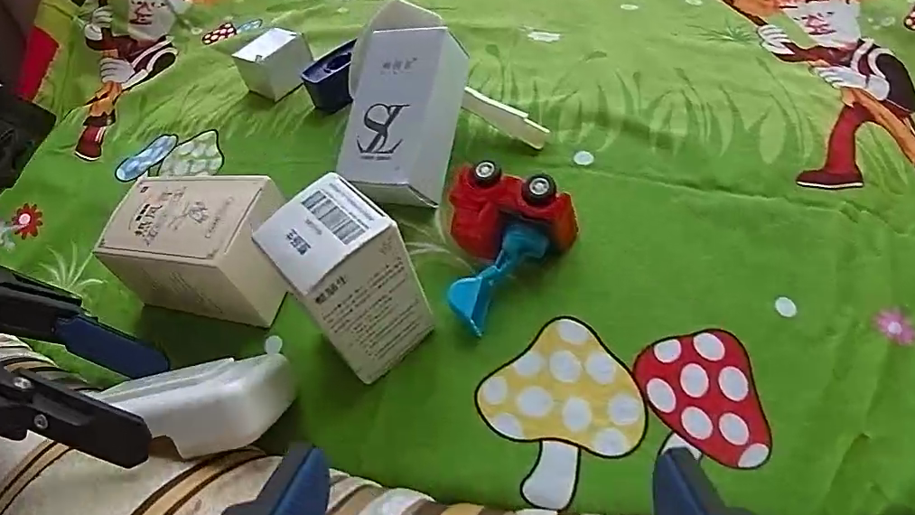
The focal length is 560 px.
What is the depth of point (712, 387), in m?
0.202
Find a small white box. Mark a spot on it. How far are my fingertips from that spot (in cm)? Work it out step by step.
Where the fingertips would meet: pixel (497, 456), depth: about 12.9 cm
Small white box: pixel (336, 248), depth: about 17.1 cm
Ahead = object depth - fingertip depth = 17.1 - 12.9 = 4.2 cm
Right of the fingertips: about -5.1 cm
Down from the fingertips: about -5.4 cm
Total distance = sqrt(ahead^2 + right^2 + down^2) = sqrt(4.2^2 + (-5.1)^2 + (-5.4)^2) = 8.5 cm
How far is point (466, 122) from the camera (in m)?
0.298
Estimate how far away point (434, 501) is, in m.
0.176
